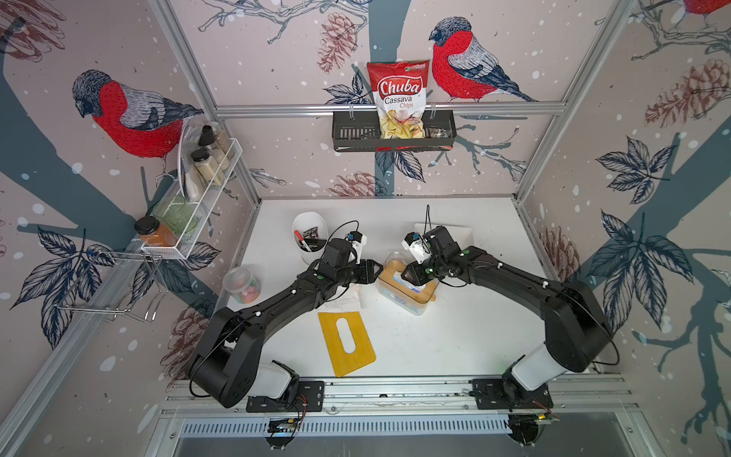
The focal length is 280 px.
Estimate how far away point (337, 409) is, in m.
0.745
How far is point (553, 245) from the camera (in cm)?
106.6
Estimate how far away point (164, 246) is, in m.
0.630
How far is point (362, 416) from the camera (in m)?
0.729
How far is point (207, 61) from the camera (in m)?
0.844
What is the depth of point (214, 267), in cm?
97.1
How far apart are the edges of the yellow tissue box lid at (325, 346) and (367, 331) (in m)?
0.133
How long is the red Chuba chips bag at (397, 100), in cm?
21.8
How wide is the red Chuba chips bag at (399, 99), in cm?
15.4
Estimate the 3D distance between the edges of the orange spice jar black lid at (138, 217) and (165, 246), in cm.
8.0
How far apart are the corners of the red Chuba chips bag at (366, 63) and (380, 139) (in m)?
0.219
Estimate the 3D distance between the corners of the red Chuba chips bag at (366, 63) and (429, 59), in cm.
18.4
